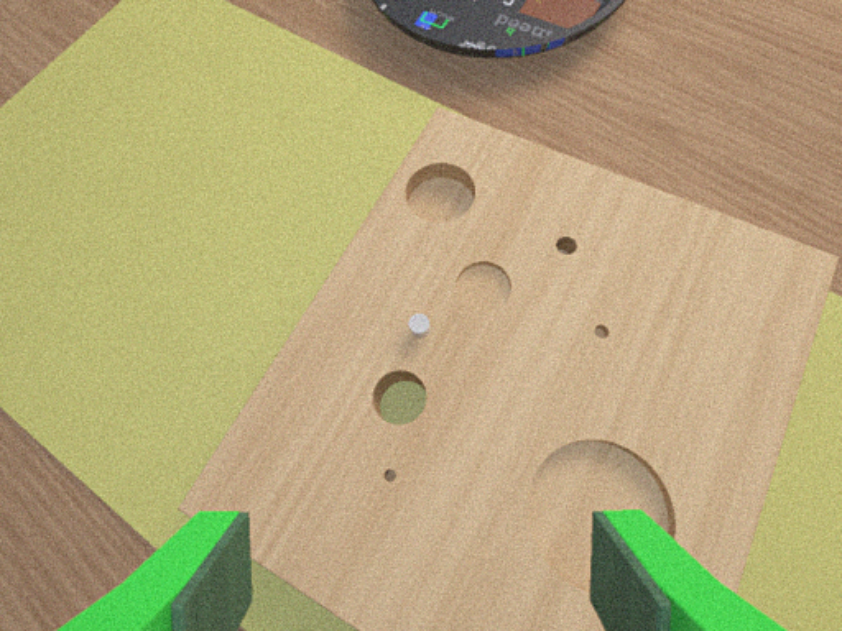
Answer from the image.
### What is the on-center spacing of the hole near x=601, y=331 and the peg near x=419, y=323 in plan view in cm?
7cm

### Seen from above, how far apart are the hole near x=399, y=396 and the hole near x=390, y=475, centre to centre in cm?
3cm

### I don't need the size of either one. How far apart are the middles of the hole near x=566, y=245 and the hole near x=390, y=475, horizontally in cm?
11cm

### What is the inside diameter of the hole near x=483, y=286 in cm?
2cm

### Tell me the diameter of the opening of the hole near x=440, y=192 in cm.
3cm

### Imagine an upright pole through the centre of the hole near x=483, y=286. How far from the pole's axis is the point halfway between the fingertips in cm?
9cm

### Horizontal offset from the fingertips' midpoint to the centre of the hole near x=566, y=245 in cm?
12cm

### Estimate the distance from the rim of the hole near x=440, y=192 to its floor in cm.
1cm

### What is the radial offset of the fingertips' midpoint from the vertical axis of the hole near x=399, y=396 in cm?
5cm

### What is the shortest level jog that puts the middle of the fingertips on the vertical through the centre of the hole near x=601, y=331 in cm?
9cm

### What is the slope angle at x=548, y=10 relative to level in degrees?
0°

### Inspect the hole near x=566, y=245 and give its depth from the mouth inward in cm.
1cm

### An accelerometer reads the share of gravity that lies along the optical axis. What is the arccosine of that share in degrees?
20°

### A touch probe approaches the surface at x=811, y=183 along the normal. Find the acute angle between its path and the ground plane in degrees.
90°

